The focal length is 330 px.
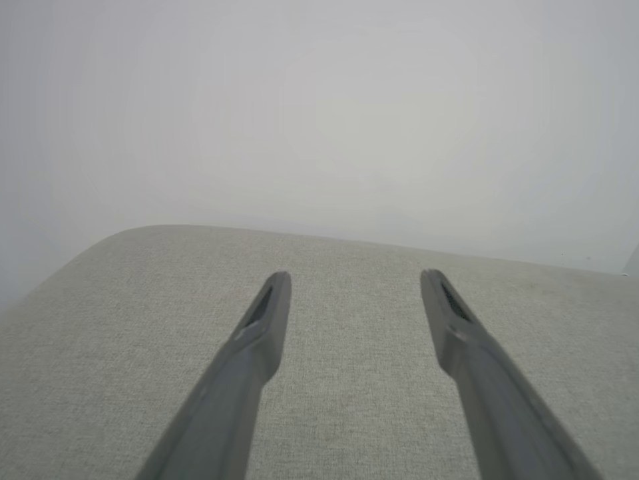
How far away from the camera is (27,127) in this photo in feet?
1.93

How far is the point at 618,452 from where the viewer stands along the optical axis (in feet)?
0.70

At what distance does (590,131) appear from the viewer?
557mm

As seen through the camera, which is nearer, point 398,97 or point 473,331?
point 473,331

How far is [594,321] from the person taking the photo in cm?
34.3

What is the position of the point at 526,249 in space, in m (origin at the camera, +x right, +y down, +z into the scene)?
(0.457, 0.020, 0.681)

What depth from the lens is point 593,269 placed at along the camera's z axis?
0.70 meters

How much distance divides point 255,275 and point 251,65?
35.2 cm

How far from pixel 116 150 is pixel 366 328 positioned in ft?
1.80

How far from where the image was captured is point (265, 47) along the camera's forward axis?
1.691 feet

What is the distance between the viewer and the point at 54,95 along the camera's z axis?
1.842ft

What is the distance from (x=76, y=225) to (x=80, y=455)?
58.3 centimetres

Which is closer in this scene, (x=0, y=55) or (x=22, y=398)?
(x=22, y=398)

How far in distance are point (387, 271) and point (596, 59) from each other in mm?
537

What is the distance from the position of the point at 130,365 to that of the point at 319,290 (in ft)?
0.58

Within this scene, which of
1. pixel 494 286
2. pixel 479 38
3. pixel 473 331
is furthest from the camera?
pixel 479 38

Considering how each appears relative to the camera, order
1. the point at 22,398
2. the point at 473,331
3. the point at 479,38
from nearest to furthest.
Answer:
the point at 473,331 → the point at 22,398 → the point at 479,38

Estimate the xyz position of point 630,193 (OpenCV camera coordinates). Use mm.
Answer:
(662, -98, 615)

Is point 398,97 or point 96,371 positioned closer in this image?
point 96,371

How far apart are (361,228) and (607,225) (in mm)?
552

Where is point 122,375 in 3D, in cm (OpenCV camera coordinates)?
(-14.8, 10.3, 26.5)

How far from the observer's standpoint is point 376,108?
0.55 meters

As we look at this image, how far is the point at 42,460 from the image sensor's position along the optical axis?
0.21 m
